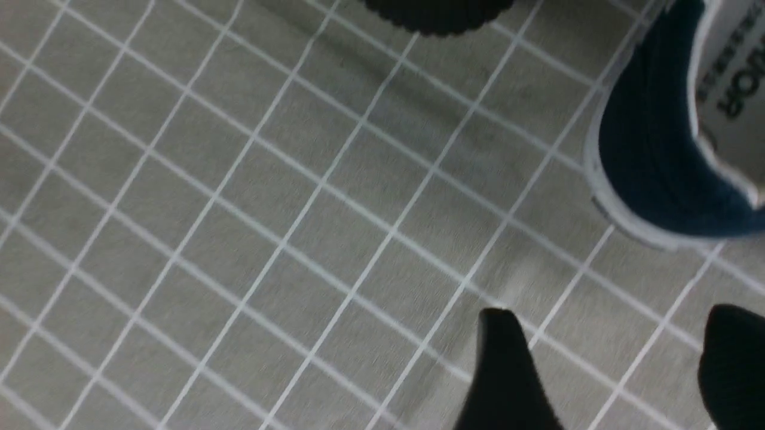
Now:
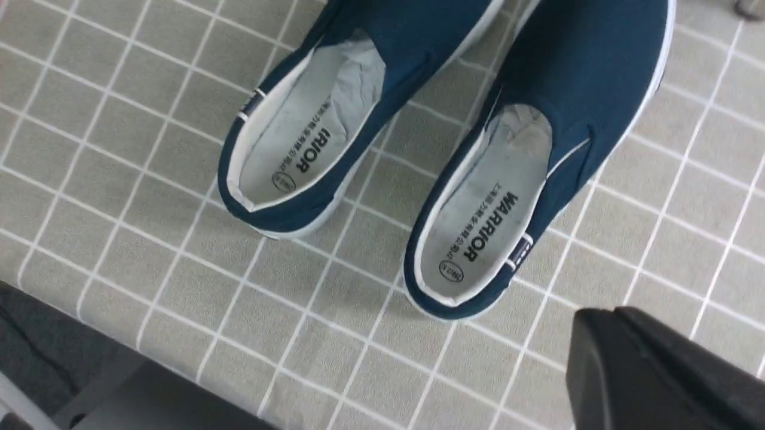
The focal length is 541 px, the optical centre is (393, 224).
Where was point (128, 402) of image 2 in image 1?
out of view
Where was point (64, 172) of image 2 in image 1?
[9, 353]
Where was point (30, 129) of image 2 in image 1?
out of view
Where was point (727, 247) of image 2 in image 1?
out of view
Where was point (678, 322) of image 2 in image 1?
out of view
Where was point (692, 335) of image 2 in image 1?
out of view
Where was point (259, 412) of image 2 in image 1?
out of view
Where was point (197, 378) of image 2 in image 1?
out of view
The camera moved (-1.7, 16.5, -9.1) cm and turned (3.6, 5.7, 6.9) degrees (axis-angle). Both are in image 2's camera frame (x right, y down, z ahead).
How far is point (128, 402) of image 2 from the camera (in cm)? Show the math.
In image 1: out of view, so can't triangulate
Depth by eye ~ 38.8 cm
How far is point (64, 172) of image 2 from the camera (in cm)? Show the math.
In image 1: (9, 353)
Lens distortion: small
With the camera's turn undone = (9, 353) rotated by (-3.6, -5.7, -6.9) degrees = (-65, 455)
Shift in y = 455 - 172 = 283 px
Pixels from centre = 455 - 224 = 231 px
Depth = (focal length * move down - pixels from centre * move ahead) / shift = (541 * 16.5 - 231 * (-9.1)) / 283 = (8926.5 - (-2102.1)) / 283 = 11028.6 / 283 = 39.0 cm
